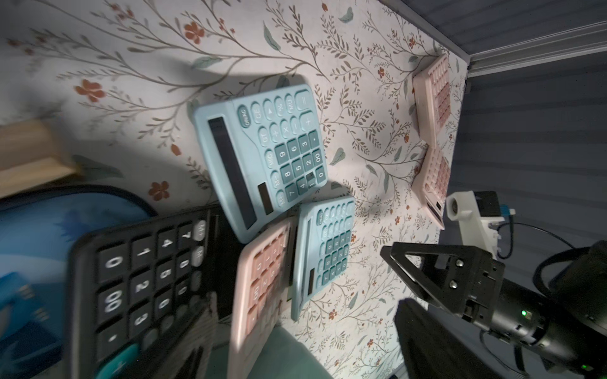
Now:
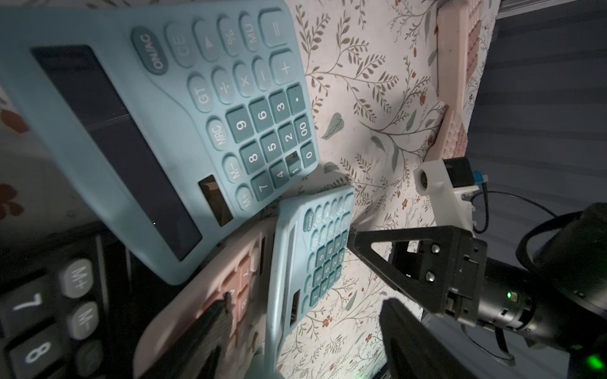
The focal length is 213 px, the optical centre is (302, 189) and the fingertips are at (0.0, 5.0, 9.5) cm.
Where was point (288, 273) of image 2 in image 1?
[306, 253]
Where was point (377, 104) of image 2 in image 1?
[370, 141]
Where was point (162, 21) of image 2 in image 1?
[250, 102]
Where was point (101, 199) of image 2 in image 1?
[221, 188]
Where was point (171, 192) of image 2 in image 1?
[245, 189]
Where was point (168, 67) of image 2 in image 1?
[250, 124]
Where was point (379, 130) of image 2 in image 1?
[372, 160]
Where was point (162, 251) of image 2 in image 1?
[240, 222]
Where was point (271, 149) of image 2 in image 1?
[298, 169]
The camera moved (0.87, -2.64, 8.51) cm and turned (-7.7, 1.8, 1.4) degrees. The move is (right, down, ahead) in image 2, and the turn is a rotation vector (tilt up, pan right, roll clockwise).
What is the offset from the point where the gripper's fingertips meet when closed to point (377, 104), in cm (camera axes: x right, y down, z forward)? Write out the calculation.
Same point in image 1: (370, 141)
Lens distortion: small, but non-square pixels can throw off triangulation
Depth by eye ~ 24.2 cm
Right of the camera ~ 8.5 cm
Down from the camera ~ -9.1 cm
From the fingertips = (right, down, depth) - fingertips = (8.5, -9.1, 24.2) - (0.0, 5.0, 9.5) = (8.5, -14.1, 14.7) cm
Is that point where the fingertips would close? no
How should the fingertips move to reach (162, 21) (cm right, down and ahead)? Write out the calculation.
Same point in image 1: (250, 102)
Lens distortion: small
Without the rotation = (250, 102) rotated by (7.7, -1.8, -1.4) degrees = (236, 67)
Shift in x = 236 - 162 = 74 px
Pixels from centre = 236 - 302 = -66 px
Depth = (focal length * move right - pixels from centre * move ahead) / shift = (213 * 0.87 - (-66) * 8.51) / 74 = (185.31 - (-561.66)) / 74 = 746.97 / 74 = 10.1 cm
Right of the camera ~ -6.7 cm
Down from the camera ~ -7.5 cm
From the fingertips = (right, down, depth) - fingertips = (-6.7, -7.5, 10.1) - (0.0, 5.0, 9.5) = (-6.7, -12.5, 0.6) cm
Is that point where the fingertips would close? no
